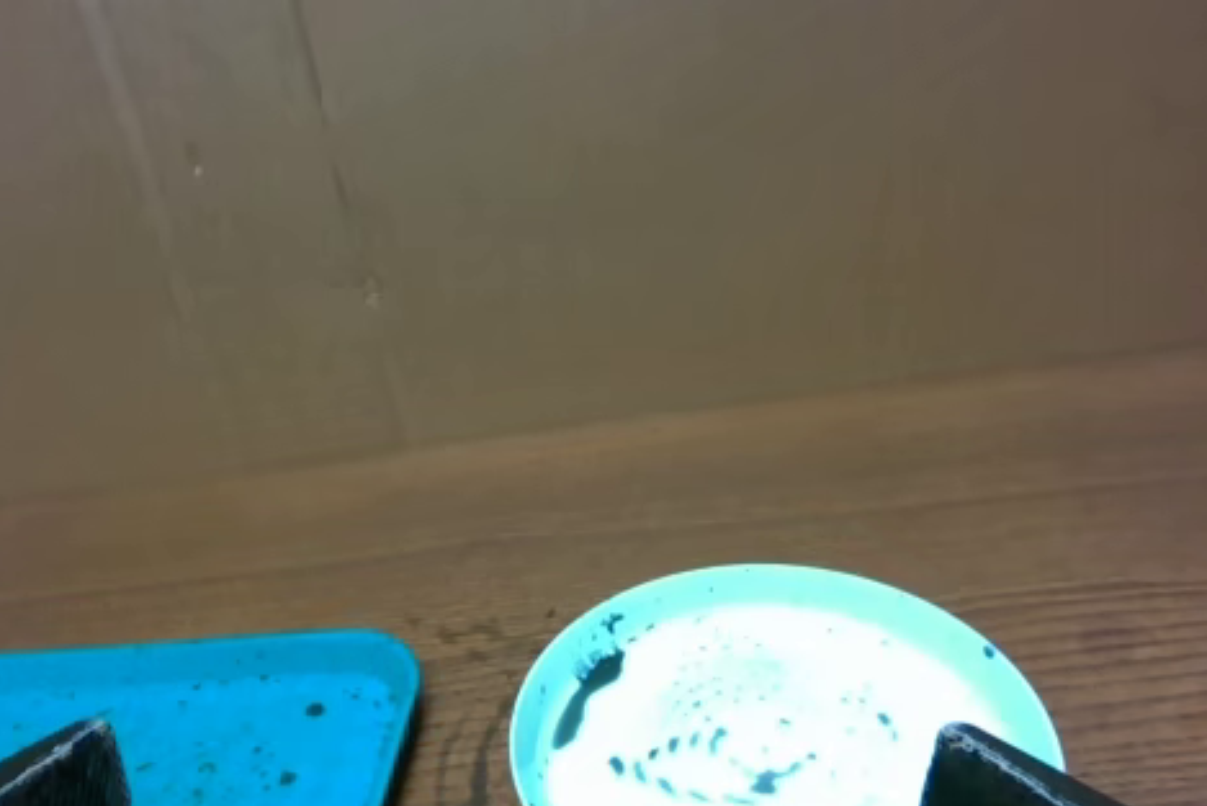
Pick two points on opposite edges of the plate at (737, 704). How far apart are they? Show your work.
Physical span ≈ 18.1 cm
Edge pixels: (510, 745), (1059, 745)
Span in the image = 1059 - 510 = 549 px
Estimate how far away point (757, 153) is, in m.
0.541
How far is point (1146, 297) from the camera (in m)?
0.563
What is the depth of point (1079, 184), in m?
0.534
